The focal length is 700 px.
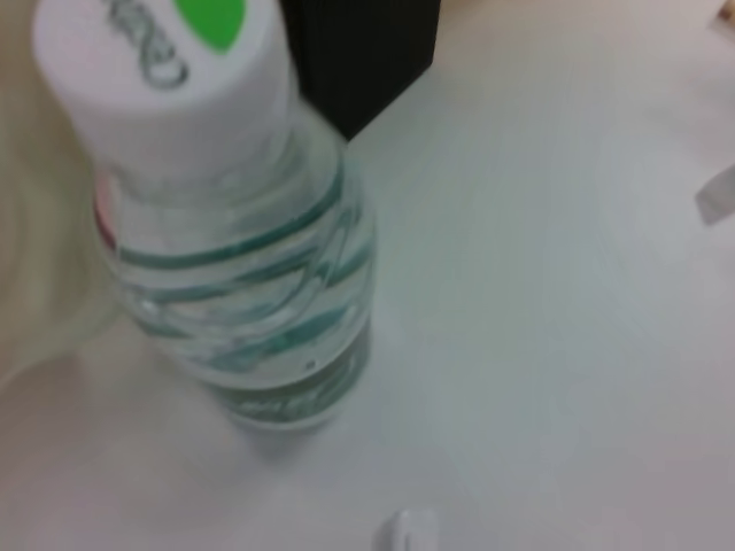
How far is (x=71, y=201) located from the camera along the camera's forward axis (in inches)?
10.41

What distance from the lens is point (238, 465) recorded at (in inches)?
9.55

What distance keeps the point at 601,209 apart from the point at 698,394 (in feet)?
0.253

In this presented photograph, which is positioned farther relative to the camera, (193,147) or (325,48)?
(325,48)

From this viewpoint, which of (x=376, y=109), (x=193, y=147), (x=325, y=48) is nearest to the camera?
(x=193, y=147)

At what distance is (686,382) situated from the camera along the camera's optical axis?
25.2 cm

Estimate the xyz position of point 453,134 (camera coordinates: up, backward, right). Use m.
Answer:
(0.059, -0.288, 0.038)

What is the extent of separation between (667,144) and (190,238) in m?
0.233

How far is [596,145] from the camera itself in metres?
0.286

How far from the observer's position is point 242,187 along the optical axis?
11.0 centimetres

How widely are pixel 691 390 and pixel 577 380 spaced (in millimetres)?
40

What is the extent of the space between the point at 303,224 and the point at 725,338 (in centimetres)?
19.7

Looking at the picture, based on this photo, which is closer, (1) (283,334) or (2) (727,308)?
(1) (283,334)

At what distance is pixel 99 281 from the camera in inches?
9.89

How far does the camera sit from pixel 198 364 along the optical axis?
0.153 m

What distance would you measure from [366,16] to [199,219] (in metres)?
0.136

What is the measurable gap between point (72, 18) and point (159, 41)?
0.012 metres

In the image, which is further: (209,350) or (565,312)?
(565,312)

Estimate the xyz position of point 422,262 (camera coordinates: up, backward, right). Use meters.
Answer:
(0.006, -0.269, 0.024)

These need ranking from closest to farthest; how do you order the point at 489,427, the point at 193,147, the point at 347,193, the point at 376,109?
the point at 193,147, the point at 347,193, the point at 489,427, the point at 376,109

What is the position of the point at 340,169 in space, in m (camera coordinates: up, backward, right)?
(0.021, -0.132, -0.004)

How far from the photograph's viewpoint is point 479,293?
0.264 m

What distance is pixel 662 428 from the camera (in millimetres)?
246
